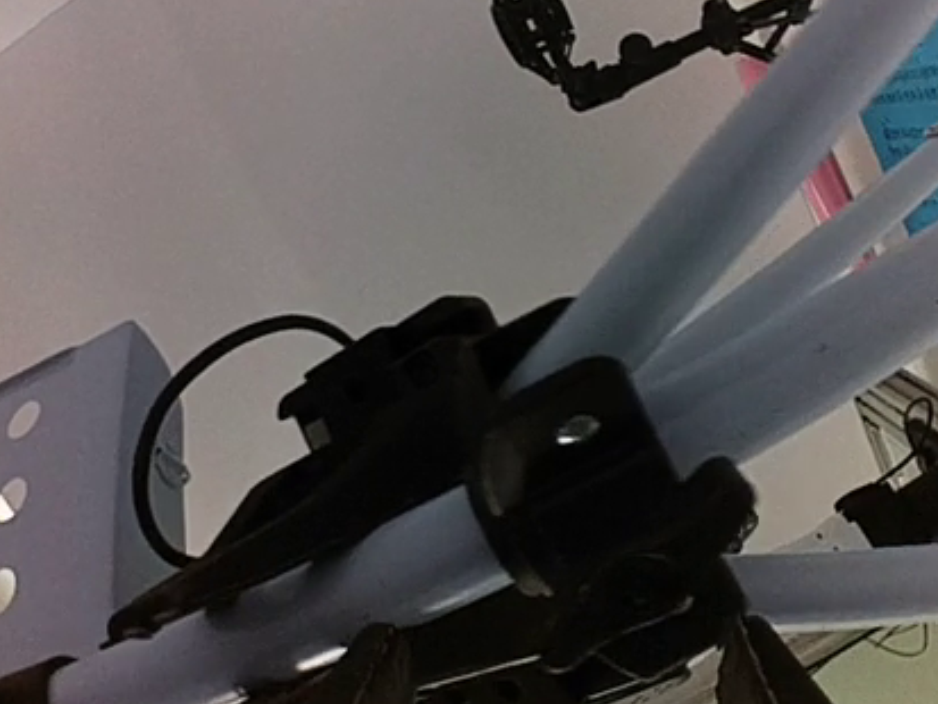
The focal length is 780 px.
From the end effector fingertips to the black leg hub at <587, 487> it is 0.024 m.
